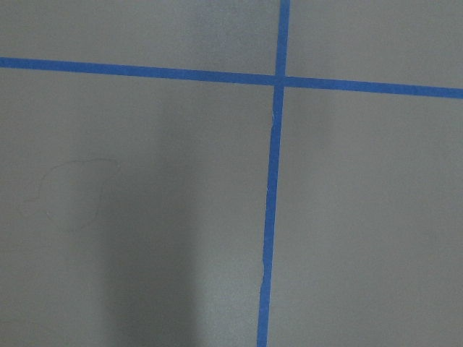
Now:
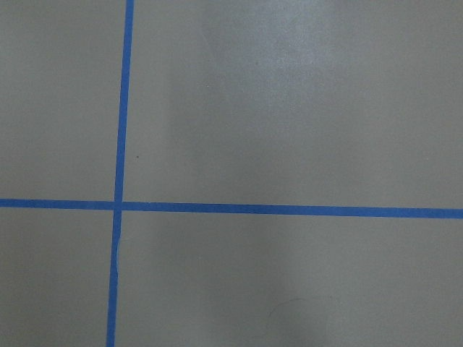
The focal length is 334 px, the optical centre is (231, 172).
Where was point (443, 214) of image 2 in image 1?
[230, 79]
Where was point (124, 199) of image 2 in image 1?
out of view
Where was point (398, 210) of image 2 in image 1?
[186, 73]
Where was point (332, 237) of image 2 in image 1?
[116, 99]
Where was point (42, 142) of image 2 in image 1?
out of view
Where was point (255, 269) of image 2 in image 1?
[32, 130]
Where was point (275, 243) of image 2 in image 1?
[55, 103]
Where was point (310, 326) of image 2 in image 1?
[87, 191]
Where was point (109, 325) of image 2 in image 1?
out of view
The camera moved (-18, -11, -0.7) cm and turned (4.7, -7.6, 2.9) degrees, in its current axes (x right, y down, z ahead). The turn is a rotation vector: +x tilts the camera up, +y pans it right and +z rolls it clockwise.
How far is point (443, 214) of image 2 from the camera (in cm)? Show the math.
Same point in image 1: (230, 79)
Lens distortion: small
Without the rotation = (230, 79) rotated by (-4.7, 7.6, -2.9) degrees = (270, 106)
Disparity in x = 270 - 443 = -173 px
Pixels from centre = 270 - 231 = 39 px
Depth = (focal length * move right - pixels from centre * move ahead) / disparity = (334 * (-18) - 39 * (-0.7)) / (-173) = (-6012 - (-27.3)) / (-173) = -5984.7 / (-173) = 34.6 cm
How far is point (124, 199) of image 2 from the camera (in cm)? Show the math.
Same point in image 1: out of view, so can't triangulate
Depth ~ 38.6 cm
